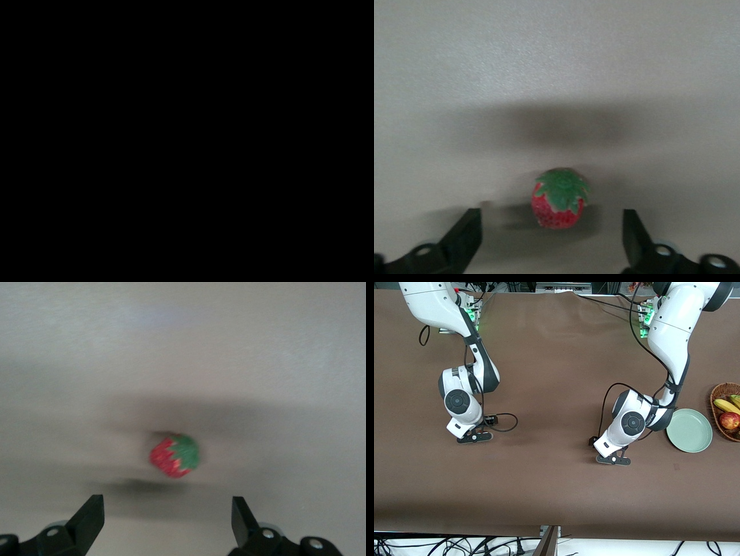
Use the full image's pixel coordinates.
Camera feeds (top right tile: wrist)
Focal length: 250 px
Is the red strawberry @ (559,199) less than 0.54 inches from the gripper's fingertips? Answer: nope
